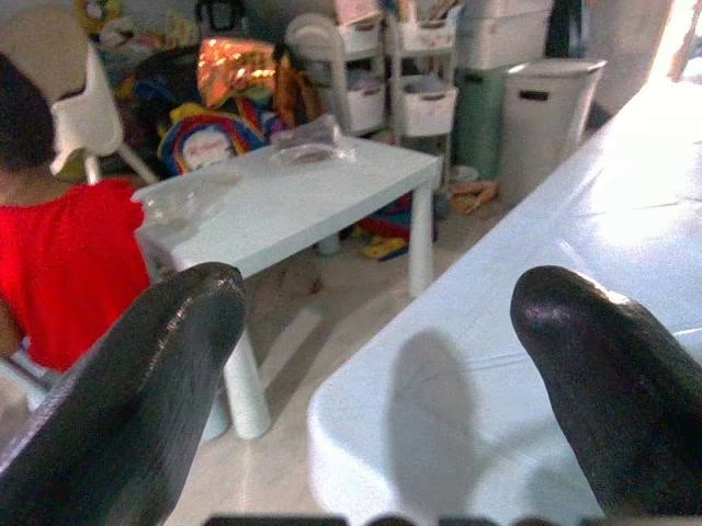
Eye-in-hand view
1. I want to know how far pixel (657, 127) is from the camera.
49.5 centimeters.
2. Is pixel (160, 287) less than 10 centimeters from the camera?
yes
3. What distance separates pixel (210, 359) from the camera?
I'd estimate 8.3 centimeters.
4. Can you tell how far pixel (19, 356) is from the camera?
76.0 centimeters.
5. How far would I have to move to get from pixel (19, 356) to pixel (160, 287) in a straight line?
approx 88.5 centimeters
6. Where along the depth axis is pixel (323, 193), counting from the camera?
That's 100.1 centimeters.
